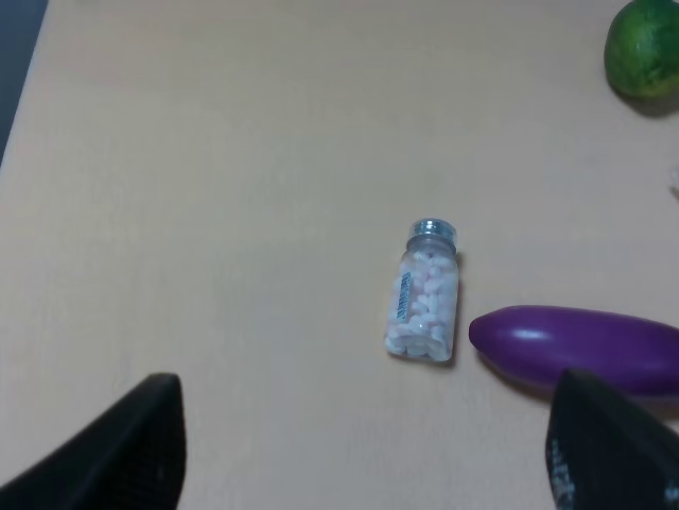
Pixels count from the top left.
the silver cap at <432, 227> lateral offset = Right by 5.0 centimeters
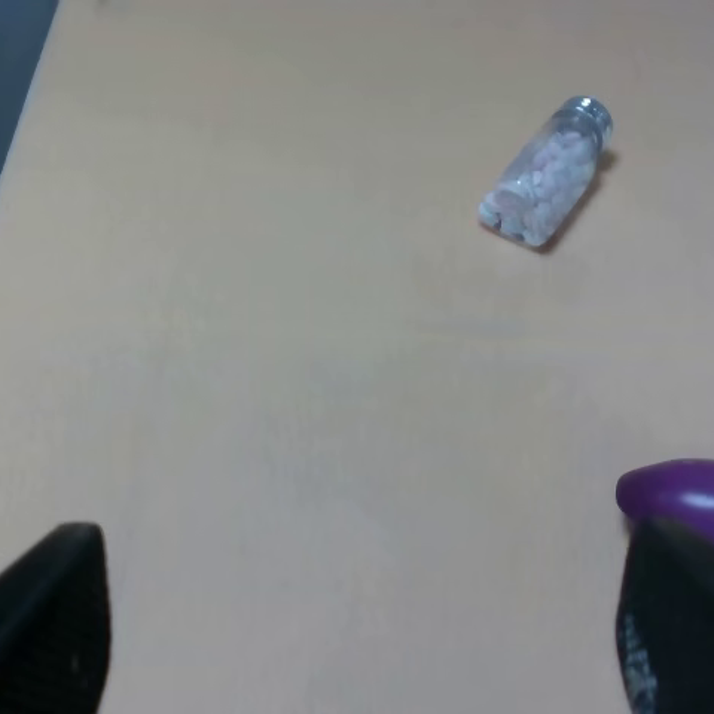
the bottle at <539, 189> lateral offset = Right by 9.5 centimeters
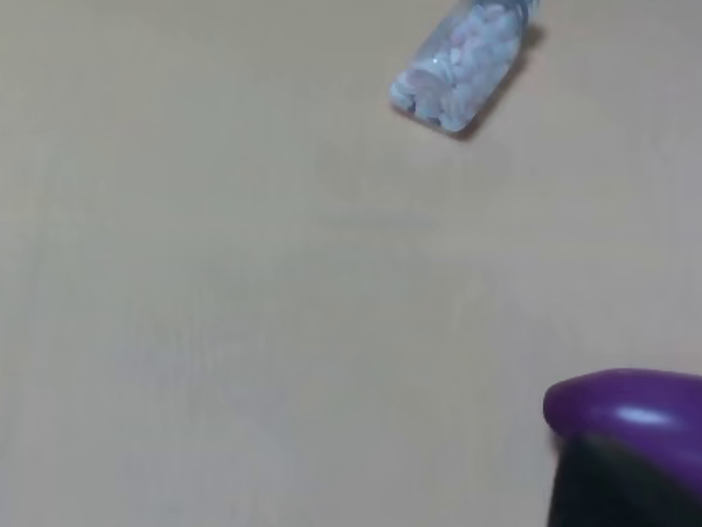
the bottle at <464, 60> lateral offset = Right by 9.8 centimeters
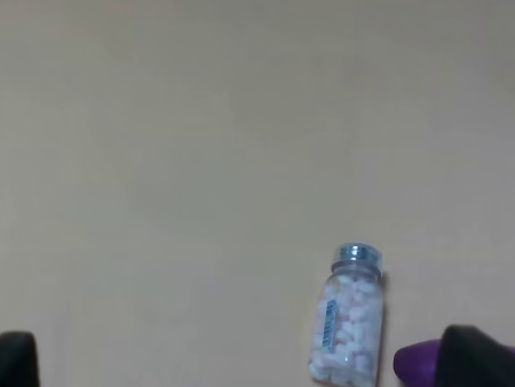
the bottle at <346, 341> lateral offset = Right by 7.3 centimeters
